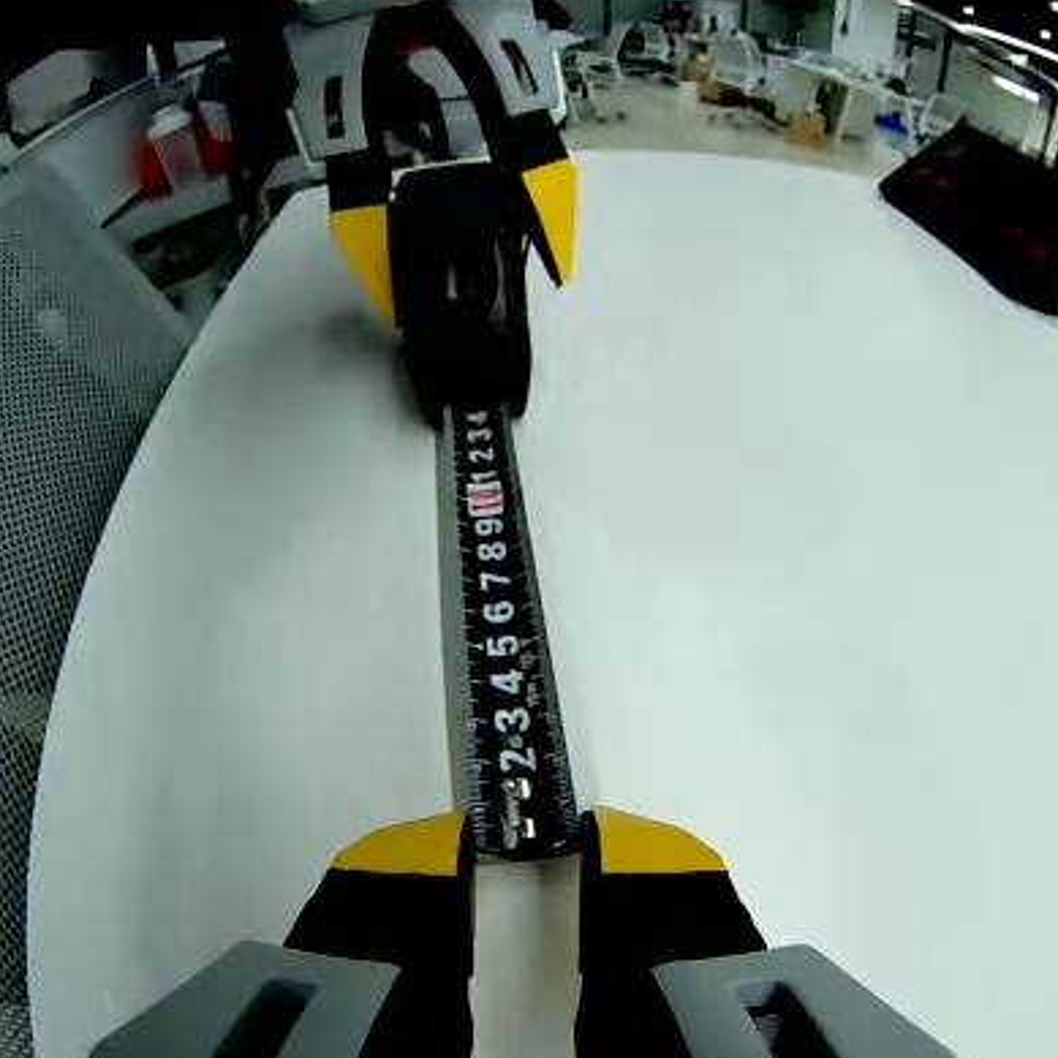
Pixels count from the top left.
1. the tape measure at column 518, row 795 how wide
About 2.5 centimeters.
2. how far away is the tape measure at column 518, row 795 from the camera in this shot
That's 11.8 centimeters.
